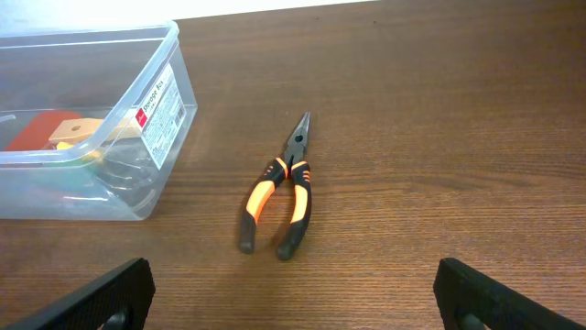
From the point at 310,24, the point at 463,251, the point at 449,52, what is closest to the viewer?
the point at 463,251

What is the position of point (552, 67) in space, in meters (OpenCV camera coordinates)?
(0.315, -0.116, 0.354)

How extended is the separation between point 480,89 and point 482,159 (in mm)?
113

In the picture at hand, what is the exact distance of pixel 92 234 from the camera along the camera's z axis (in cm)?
26.1

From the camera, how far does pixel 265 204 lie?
0.26m

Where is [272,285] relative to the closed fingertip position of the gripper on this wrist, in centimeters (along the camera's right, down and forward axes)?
(-1.3, 5.4, 12.2)

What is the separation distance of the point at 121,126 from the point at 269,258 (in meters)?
0.14

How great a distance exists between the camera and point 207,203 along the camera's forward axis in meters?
0.27

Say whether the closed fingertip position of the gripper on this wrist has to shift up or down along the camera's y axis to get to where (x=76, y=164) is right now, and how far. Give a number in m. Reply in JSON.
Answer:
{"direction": "up", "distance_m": 0.034}

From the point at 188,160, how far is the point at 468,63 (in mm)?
362

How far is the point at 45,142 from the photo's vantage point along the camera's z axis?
333 mm

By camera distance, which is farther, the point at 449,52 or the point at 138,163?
the point at 449,52

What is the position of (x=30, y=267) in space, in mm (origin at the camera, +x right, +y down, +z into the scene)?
(-217, 86, 246)

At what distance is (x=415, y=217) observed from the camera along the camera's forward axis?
0.792 ft

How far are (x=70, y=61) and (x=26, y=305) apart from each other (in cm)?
25.6

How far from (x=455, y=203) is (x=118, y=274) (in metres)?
0.25

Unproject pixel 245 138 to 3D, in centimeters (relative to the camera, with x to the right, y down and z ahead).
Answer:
(-4.8, -2.7, 32.2)

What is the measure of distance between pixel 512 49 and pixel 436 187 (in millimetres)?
269

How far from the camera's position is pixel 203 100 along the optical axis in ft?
1.24

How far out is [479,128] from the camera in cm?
30.0

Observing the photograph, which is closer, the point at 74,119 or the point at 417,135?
the point at 417,135

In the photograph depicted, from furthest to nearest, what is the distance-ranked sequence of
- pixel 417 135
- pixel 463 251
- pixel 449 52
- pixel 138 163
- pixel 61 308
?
pixel 449 52, pixel 417 135, pixel 138 163, pixel 463 251, pixel 61 308

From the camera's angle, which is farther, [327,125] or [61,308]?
[327,125]

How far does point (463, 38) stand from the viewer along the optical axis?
41.8cm

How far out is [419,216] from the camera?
24.2 centimetres

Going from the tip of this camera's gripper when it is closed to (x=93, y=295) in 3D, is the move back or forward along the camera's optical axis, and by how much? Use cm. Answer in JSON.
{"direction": "back", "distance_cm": 2.6}

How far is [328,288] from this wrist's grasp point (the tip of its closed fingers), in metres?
0.13
